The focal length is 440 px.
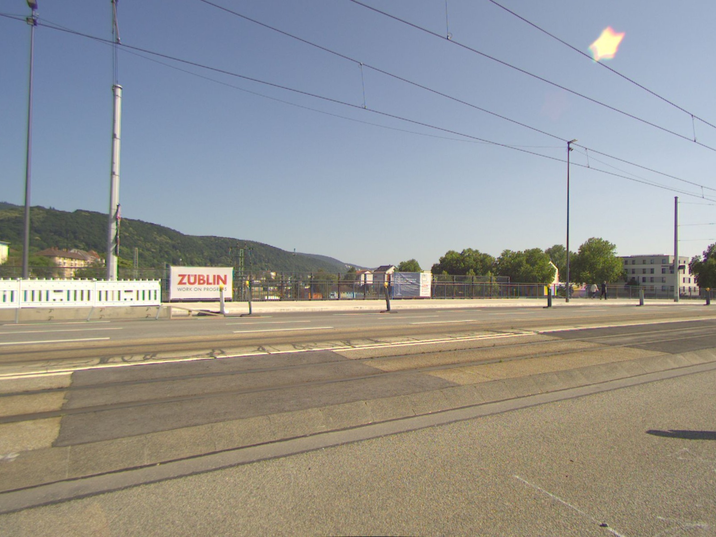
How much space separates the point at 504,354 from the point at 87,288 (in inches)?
602

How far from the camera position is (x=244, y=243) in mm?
45876

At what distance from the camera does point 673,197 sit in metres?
41.5

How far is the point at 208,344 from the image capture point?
8.04 m

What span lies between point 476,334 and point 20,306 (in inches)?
597

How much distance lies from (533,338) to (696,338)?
147 inches

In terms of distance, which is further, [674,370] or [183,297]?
[183,297]

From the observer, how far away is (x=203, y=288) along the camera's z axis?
25.9 m

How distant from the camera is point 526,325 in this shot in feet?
36.8

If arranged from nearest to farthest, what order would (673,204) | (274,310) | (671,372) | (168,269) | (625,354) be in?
(671,372) → (625,354) → (274,310) → (168,269) → (673,204)

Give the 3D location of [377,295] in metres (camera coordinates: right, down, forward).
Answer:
(1.43, 1.85, 31.52)

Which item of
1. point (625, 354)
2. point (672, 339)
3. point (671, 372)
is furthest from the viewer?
point (672, 339)

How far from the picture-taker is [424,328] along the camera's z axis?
10526 millimetres

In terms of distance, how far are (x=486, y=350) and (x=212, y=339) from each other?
522 cm

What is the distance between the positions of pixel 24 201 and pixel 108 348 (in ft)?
49.1

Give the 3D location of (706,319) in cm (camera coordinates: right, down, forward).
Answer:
(1093, 154, 1338)

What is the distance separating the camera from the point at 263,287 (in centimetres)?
2777

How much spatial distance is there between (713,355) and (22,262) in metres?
22.9

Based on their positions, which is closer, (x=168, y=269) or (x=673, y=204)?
(x=168, y=269)

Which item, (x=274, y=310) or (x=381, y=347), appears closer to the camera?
(x=381, y=347)

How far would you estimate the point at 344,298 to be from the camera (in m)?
28.6

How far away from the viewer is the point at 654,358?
724cm

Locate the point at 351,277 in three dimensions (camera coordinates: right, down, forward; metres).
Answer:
(-0.47, 0.60, 30.34)
